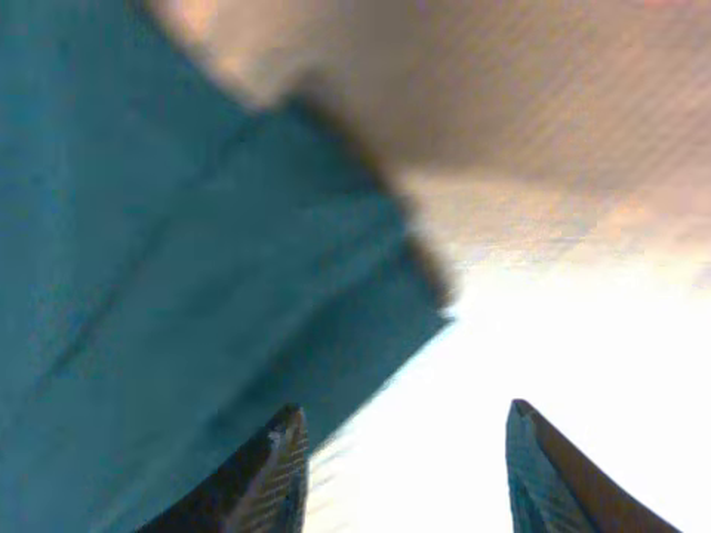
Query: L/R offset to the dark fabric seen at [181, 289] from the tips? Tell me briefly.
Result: 0.091 m left.
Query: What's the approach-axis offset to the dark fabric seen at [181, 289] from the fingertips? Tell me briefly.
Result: Approximately 0.102 m.
